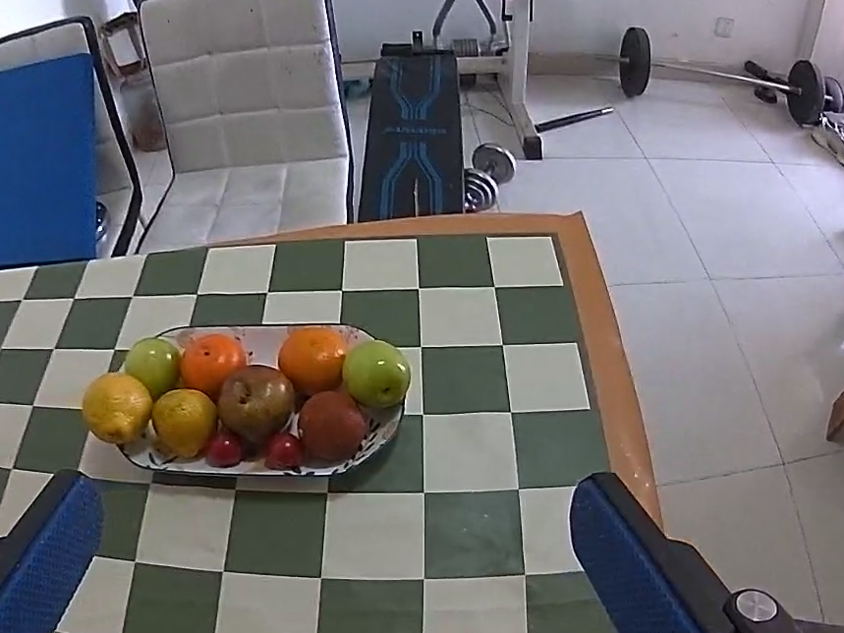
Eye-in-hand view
Left/right direction to push the lemon seen at 117,404 to the oval plate seen at 264,342: right.
Relative to the green fruit seen at 373,369, the oval plate seen at 264,342 is, in the camera's directions, 9.9 centimeters to the left, 1.6 centimeters up and 9.3 centimeters forward.
